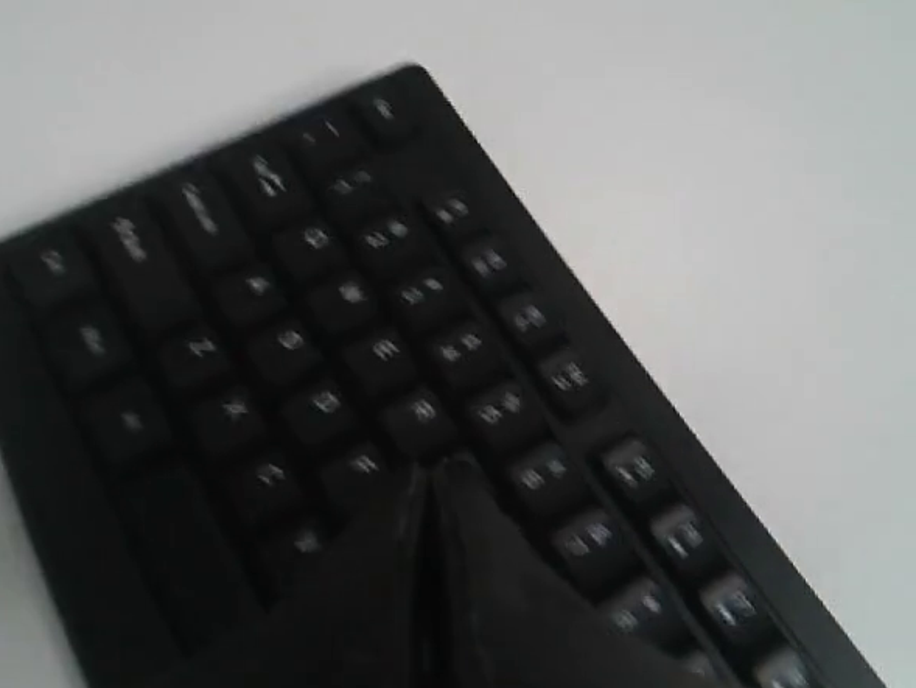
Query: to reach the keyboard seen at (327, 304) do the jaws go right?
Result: nope
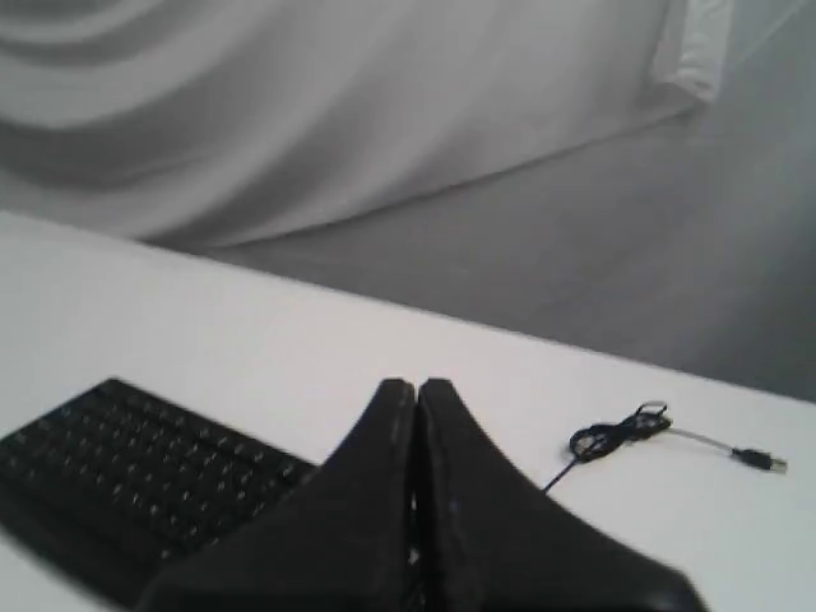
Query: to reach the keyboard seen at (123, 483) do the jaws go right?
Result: nope
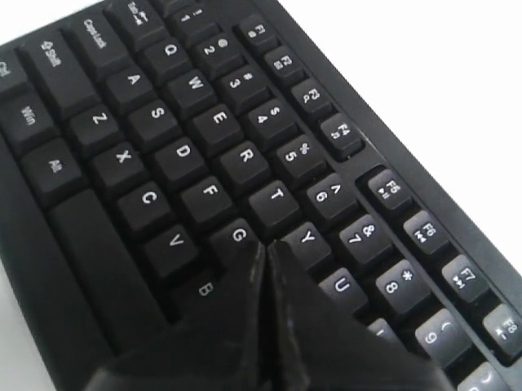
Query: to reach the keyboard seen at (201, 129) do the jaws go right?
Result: nope
